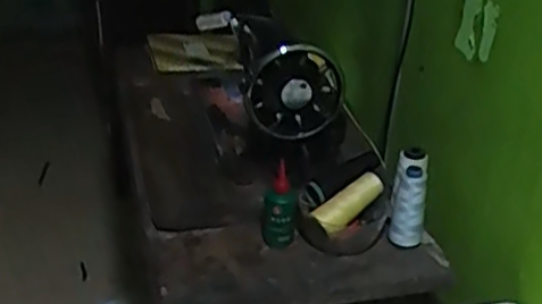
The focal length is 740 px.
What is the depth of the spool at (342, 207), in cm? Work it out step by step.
Edges: (320, 225), (382, 181)
Physical size ≈ 10.3 cm
Size in pixels = sqrt((382 - 320)^2 + (225 - 181)^2) = 76 px
Depth = focal length * physical size / size in pixels = 740 * 10.3 / 76 = 100.3 cm
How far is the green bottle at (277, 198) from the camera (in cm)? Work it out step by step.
Edges: (282, 159), (277, 248)
Physical size ≈ 11.7 cm
Size in pixels = sqrt((282 - 277)^2 + (248 - 159)^2) = 89 px
Depth = focal length * physical size / size in pixels = 740 * 11.7 / 89 = 97.3 cm
